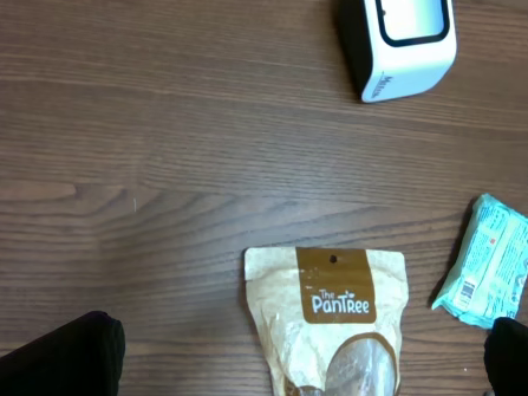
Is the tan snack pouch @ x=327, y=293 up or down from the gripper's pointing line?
To aim directly at the tan snack pouch @ x=327, y=293, the end effector must shift, in its own frame, down.
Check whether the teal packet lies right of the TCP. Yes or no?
Yes
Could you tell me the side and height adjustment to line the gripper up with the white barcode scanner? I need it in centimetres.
The in-plane displacement between the gripper axis and the white barcode scanner amounts to 8.2 centimetres right and 6.6 centimetres up.
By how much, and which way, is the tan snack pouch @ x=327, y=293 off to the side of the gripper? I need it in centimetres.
The sideways correction needed to align the end effector with the tan snack pouch is 2.2 centimetres right.
